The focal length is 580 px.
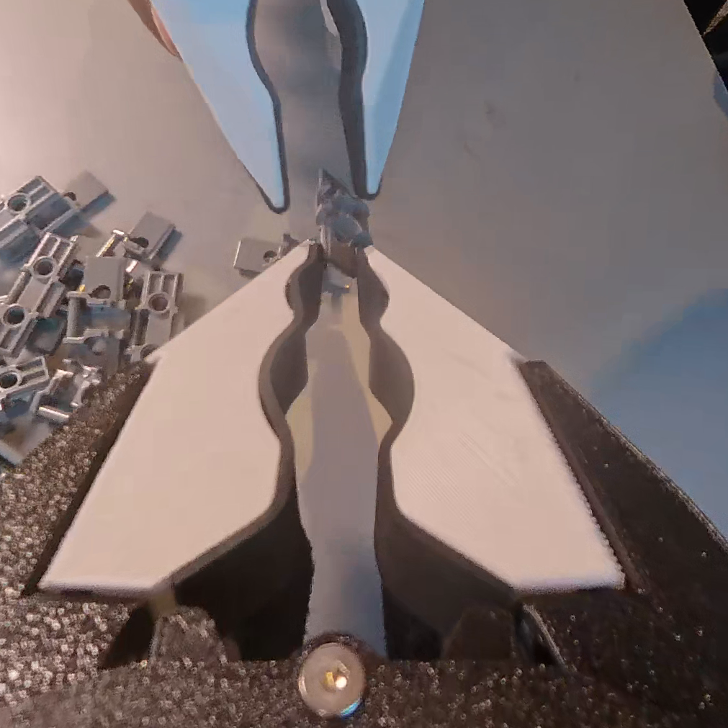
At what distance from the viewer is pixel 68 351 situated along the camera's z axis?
0.550 feet

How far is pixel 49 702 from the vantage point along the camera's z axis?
53 millimetres

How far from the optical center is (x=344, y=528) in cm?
16.6

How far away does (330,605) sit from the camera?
160 millimetres

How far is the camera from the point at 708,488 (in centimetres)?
18.2

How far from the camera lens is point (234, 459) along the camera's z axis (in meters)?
0.080

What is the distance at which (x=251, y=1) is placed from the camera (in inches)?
4.79

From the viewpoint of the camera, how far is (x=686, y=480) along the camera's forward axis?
182mm

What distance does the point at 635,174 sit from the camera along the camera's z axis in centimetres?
21.5

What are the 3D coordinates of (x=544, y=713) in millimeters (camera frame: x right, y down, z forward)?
(15, 29, 53)
